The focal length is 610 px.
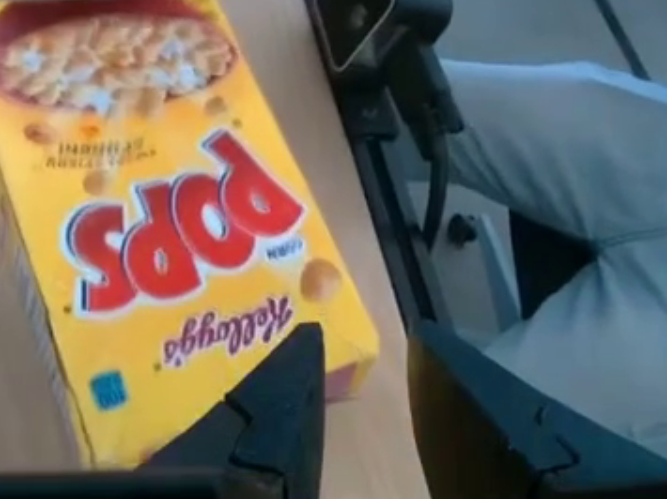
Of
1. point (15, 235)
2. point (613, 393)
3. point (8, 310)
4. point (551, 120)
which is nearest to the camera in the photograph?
point (15, 235)

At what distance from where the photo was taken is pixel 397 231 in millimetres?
225

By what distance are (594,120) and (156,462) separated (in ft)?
2.230

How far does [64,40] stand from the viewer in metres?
0.152

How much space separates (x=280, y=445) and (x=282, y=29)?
0.696ft

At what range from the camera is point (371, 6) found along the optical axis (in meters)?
0.213

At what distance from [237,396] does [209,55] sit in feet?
0.393

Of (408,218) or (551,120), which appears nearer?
(408,218)

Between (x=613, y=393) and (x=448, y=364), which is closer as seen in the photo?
(x=448, y=364)

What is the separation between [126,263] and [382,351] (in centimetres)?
9.5

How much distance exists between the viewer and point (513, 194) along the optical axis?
68.7 centimetres

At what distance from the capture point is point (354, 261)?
0.210 metres

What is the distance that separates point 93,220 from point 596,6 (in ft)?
7.407

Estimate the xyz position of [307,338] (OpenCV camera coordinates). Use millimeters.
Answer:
(-4, 14, 98)

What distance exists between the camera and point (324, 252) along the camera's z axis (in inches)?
6.15

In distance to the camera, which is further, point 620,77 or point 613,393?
point 620,77

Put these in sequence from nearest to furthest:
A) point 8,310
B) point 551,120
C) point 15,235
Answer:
point 15,235 → point 8,310 → point 551,120

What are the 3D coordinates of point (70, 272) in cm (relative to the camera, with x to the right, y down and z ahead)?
(-5.7, 0.5, 12.9)

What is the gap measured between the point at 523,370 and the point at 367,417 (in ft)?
1.348

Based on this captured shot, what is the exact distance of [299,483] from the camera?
0.070 meters

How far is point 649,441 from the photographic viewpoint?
1.770 ft

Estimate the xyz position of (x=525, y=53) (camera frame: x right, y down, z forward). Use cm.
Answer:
(54.7, -56.3, 175.2)

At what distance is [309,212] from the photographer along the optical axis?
0.523 feet
